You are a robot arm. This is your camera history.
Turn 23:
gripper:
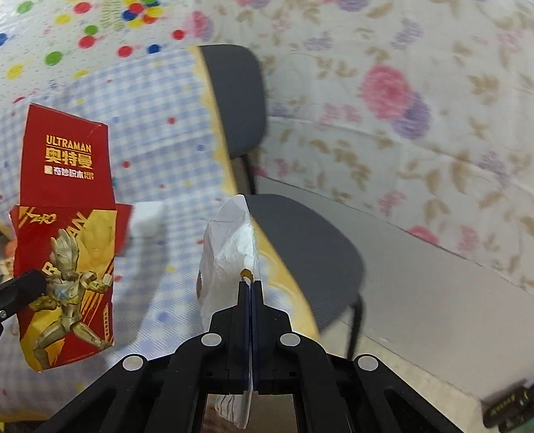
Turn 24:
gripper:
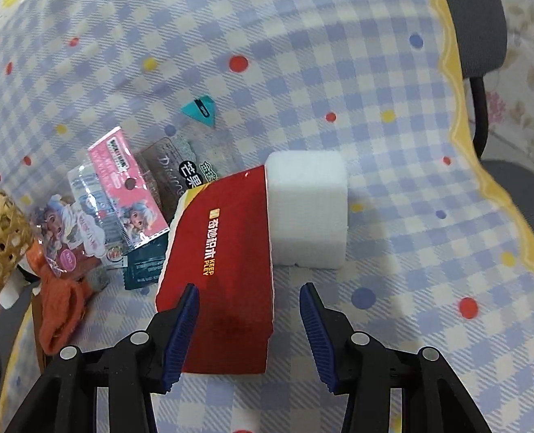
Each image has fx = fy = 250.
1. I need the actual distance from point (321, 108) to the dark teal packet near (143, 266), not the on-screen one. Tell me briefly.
Close to 7.8in.
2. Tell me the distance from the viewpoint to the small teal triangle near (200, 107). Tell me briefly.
Approximately 7.7in.
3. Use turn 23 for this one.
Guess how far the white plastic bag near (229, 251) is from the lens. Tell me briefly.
The depth is 5.6in.
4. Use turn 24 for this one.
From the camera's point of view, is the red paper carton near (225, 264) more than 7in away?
No
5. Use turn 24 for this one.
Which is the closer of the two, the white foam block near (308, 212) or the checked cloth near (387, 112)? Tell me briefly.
It looks like the white foam block is nearer.
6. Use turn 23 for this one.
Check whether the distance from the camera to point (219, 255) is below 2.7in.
No
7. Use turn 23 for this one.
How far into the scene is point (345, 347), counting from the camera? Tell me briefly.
Its depth is about 26.3in.
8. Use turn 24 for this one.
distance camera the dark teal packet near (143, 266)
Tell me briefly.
Looks like 7.0in.
